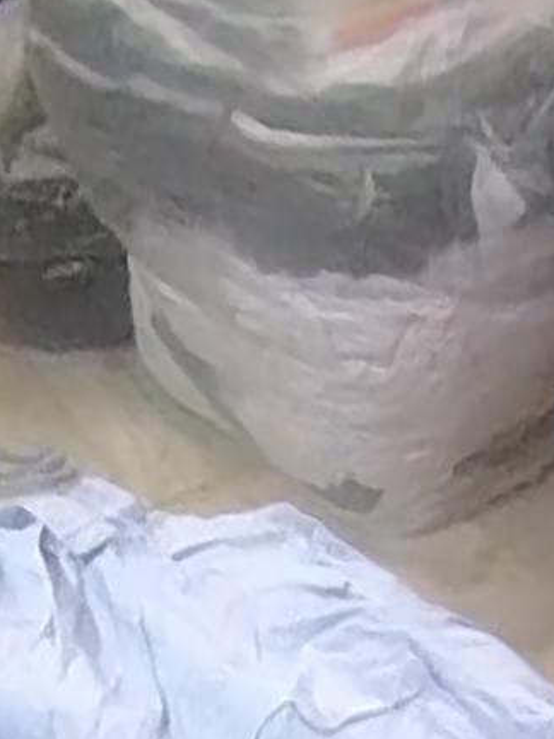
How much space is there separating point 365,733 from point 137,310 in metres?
1.13

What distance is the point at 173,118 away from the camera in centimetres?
121.6

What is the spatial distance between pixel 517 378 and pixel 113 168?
45.6 cm

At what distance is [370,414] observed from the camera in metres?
1.28

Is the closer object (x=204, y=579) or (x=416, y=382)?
(x=204, y=579)

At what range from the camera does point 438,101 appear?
3.642ft

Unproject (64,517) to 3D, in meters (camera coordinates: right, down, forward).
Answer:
(-0.096, 0.067, 0.578)

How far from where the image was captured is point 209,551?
57.5cm

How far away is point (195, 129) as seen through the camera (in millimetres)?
1207

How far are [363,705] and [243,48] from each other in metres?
0.85

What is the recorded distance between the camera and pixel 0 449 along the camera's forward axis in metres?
1.52

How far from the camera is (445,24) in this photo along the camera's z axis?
1105 mm

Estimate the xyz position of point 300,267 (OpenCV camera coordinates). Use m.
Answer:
(0.023, -0.095, 1.227)

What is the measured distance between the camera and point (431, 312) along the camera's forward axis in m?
1.20

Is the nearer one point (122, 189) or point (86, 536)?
point (86, 536)

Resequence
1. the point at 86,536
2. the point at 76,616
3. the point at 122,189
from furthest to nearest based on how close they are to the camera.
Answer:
the point at 122,189, the point at 86,536, the point at 76,616

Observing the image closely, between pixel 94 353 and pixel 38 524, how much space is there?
1.05m

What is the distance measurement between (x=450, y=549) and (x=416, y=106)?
1.645 feet

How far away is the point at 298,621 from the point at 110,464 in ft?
3.48

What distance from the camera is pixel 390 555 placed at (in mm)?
1380

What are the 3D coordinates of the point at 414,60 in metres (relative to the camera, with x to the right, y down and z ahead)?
(0.116, -0.254, 1.090)

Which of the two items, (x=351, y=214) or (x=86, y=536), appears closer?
(x=86, y=536)

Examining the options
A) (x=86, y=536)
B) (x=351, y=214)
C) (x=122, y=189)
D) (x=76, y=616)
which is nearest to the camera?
(x=76, y=616)
